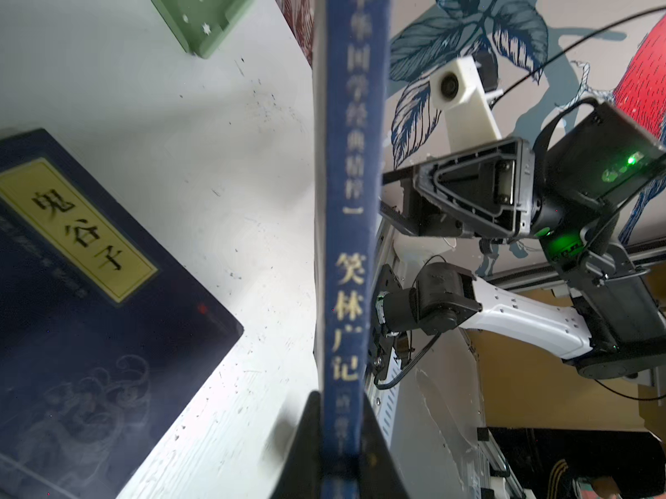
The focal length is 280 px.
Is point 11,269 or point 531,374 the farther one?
point 531,374

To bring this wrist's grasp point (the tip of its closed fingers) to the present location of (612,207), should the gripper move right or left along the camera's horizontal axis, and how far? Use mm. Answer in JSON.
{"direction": "right", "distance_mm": 242}

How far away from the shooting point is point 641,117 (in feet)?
1.51

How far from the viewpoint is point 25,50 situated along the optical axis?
19.5cm

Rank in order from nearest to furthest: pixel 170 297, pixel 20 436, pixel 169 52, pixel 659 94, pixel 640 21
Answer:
pixel 20 436 < pixel 170 297 < pixel 169 52 < pixel 640 21 < pixel 659 94

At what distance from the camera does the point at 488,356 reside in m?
0.97

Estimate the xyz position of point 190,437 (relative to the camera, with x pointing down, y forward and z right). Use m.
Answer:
(0.129, 0.211, -0.105)

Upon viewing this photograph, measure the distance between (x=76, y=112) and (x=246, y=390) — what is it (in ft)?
0.81

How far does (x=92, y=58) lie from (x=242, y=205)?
0.16 meters

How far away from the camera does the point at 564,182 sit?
235 mm

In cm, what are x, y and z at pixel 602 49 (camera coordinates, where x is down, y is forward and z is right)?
(-29.6, 43.2, 42.6)

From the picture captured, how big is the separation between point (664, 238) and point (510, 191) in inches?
26.54

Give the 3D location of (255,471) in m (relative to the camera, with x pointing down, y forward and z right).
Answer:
(0.176, 0.244, -0.065)

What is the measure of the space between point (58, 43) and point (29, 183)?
122mm

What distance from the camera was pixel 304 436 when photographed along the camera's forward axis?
0.242ft

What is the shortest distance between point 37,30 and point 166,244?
0.549 feet

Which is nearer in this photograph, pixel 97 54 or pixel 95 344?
pixel 95 344

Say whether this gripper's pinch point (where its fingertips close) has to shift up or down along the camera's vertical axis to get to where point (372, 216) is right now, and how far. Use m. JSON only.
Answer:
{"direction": "up", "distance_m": 0.054}

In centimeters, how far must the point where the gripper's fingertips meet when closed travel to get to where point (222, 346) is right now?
15.1

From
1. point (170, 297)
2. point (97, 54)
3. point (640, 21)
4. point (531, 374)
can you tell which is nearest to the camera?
point (170, 297)

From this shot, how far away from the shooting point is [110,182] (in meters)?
0.21

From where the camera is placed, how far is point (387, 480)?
0.201ft

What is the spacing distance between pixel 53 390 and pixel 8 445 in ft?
0.08

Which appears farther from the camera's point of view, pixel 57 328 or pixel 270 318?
pixel 270 318

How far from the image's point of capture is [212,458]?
0.22 m

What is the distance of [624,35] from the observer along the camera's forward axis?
41.5 cm

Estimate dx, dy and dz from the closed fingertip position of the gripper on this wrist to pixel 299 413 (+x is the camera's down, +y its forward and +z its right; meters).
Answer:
(0.109, 0.199, -0.035)
